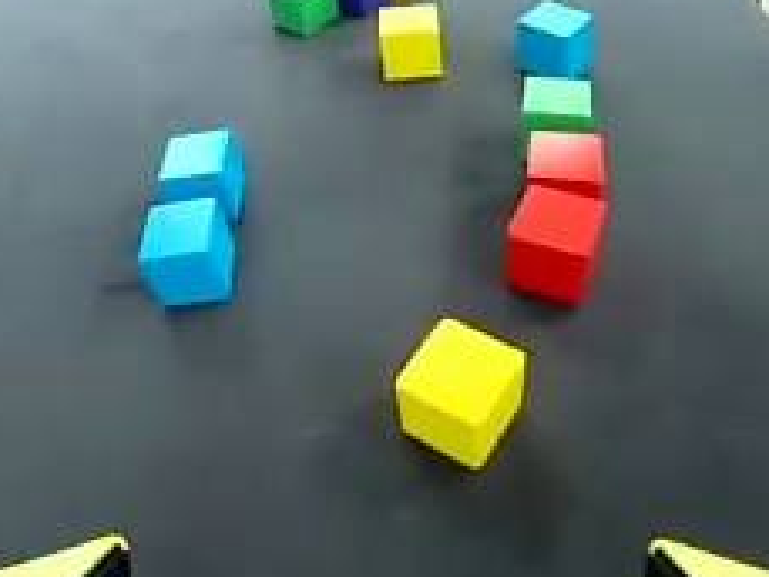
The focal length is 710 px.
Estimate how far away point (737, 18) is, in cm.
39.3
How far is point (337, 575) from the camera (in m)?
0.207
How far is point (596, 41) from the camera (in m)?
0.382
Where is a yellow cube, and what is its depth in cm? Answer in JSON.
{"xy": [461, 387], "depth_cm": 21.2}
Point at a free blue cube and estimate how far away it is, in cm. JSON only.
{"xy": [186, 253], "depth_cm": 26.3}
